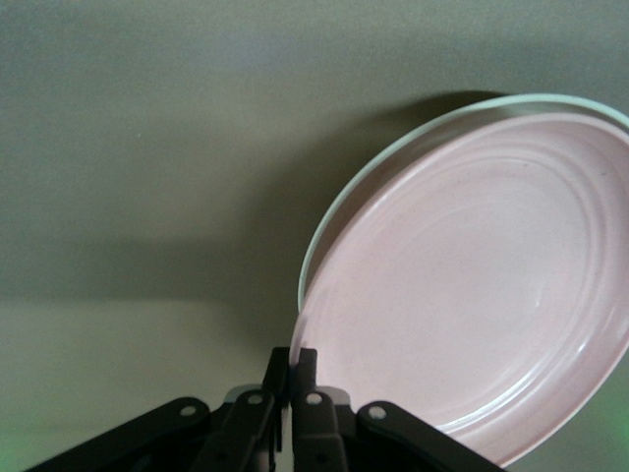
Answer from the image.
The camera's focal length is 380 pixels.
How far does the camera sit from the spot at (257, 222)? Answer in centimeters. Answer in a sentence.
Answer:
In camera coordinates, the spot at (257, 222) has a depth of 19.4 cm.
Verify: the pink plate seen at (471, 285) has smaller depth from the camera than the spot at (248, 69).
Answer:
no
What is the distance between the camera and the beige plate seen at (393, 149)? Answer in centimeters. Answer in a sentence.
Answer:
In camera coordinates, the beige plate seen at (393, 149) has a depth of 17.5 cm.
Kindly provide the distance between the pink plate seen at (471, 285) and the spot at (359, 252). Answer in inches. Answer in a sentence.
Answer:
A straight line from the pink plate seen at (471, 285) to the spot at (359, 252) would be 2.5 in long.
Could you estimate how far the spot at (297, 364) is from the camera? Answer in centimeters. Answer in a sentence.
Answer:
Relative to the camera, the spot at (297, 364) sits at a depth of 14.7 cm.
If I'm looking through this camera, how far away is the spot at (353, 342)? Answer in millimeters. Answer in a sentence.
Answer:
In this image, the depth of the spot at (353, 342) is roughly 175 mm.
